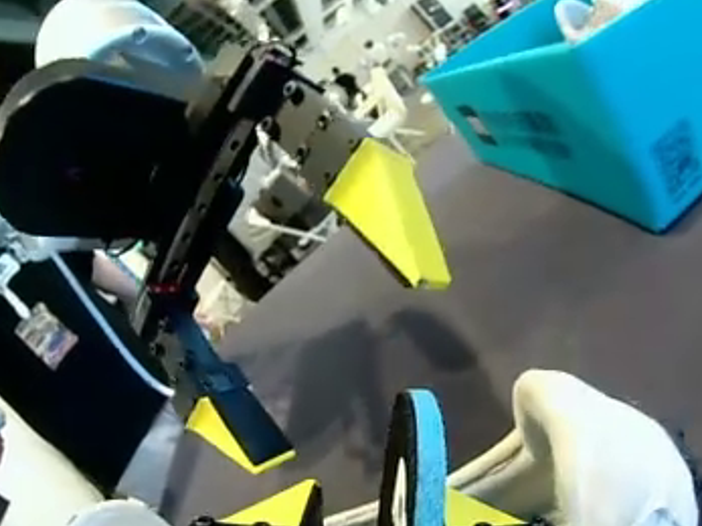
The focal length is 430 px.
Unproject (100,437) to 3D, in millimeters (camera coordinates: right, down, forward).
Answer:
(-551, 353, 748)

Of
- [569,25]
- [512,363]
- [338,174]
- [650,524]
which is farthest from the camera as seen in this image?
[569,25]

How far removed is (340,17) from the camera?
245.97 inches

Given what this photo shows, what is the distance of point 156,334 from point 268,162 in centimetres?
311.6

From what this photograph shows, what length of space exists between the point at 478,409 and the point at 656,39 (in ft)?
0.887

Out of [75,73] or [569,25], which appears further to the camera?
[569,25]

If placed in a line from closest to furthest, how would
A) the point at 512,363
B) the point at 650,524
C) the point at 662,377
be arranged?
1. the point at 650,524
2. the point at 662,377
3. the point at 512,363

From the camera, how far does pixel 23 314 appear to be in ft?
2.302

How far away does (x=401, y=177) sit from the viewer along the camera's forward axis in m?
0.113

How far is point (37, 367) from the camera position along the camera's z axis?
27.21 inches

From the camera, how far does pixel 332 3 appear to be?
6.186 m

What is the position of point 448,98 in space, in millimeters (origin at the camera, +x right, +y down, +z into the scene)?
(113, -202, 478)

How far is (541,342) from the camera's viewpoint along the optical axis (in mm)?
256

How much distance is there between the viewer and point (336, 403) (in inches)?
14.86

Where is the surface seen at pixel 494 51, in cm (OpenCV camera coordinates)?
(19.1, -30.1, 51.9)

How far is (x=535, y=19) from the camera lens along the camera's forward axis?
0.501 m

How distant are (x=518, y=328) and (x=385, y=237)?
21.3cm

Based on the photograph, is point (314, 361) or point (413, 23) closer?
point (314, 361)

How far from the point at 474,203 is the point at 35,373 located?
871 millimetres

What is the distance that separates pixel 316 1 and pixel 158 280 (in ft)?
24.600

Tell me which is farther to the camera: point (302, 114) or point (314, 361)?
point (314, 361)

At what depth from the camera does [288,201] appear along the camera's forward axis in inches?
106.09

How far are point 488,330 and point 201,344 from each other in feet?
0.706
